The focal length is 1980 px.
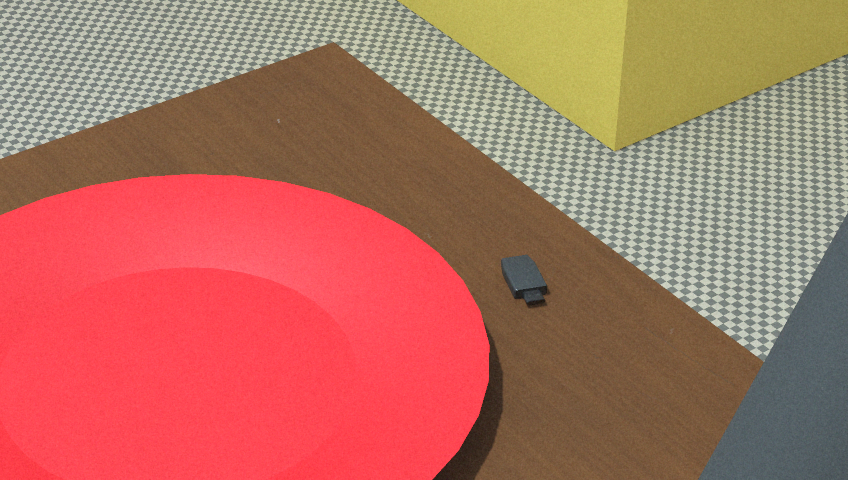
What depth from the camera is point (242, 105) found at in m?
0.94

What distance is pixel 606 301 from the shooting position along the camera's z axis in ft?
2.71

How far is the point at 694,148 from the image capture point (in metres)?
2.58

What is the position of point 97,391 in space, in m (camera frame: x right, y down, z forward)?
(-0.127, 0.059, 0.769)

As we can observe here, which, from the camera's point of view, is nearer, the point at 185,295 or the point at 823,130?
the point at 185,295

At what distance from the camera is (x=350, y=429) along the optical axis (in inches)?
29.54

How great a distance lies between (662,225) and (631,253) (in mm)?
73

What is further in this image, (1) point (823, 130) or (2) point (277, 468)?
(1) point (823, 130)

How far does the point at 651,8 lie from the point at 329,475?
1.81 metres

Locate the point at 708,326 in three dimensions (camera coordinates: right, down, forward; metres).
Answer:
(0.117, 0.036, 0.814)

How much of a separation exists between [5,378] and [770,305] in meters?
1.64

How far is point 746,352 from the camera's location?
0.80 metres

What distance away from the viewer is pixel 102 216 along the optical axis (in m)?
0.85

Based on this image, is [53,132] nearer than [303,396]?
No

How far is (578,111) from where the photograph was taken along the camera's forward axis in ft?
8.52

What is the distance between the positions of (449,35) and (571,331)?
2005mm

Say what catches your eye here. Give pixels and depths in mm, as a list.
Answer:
- plug [524,279]: 829 mm

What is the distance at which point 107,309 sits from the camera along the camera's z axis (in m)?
0.81
